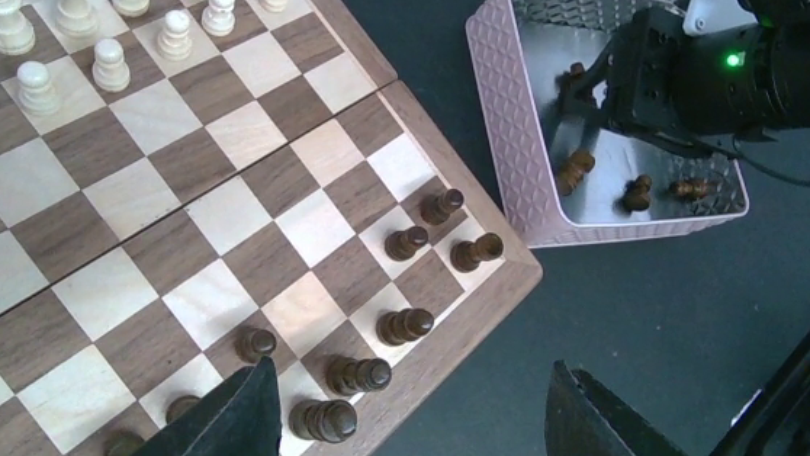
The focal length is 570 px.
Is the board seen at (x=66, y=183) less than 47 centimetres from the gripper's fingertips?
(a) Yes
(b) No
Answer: (a)
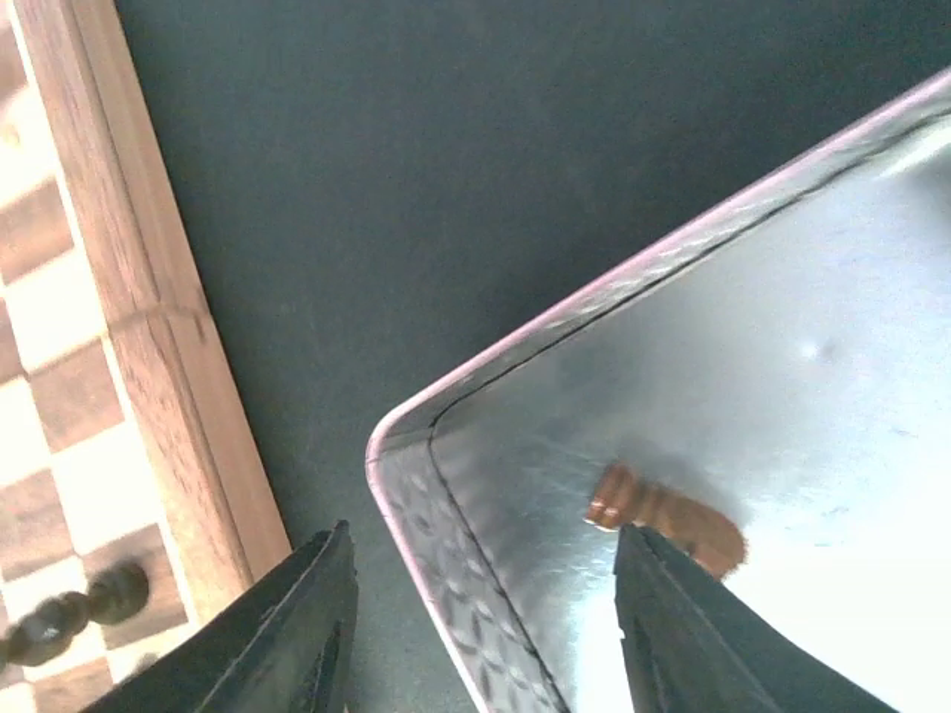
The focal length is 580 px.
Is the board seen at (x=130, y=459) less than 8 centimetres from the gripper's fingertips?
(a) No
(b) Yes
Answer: (a)
